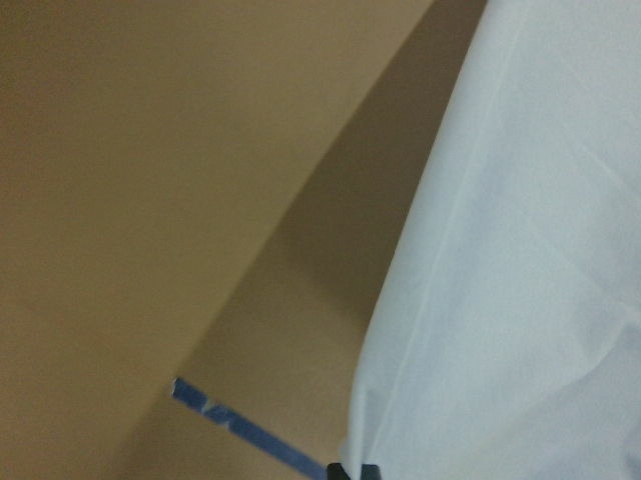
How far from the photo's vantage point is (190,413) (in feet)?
0.746

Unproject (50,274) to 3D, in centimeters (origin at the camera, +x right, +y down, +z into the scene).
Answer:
(-12.4, 1.5, 21.3)

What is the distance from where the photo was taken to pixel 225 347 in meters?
0.229

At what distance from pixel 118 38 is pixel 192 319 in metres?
0.134

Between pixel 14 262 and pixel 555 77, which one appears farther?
pixel 555 77

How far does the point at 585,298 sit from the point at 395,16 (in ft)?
0.609

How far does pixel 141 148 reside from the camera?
0.216m

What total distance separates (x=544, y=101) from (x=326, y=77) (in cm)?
11.7

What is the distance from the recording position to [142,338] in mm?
222

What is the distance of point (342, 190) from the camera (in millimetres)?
234

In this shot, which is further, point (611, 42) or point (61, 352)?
point (611, 42)

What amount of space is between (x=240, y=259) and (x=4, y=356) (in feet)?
0.378

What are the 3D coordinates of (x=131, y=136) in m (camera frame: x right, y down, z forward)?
(-0.087, -0.049, 0.215)

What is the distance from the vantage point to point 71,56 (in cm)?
20.8

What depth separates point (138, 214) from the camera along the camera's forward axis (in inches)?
8.58

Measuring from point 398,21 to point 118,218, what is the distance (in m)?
0.167

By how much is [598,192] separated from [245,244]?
20.1 cm

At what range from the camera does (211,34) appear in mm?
218

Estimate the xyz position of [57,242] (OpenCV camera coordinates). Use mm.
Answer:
(-120, 0, 212)

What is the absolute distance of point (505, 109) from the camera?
253 mm

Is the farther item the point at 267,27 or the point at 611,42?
the point at 611,42
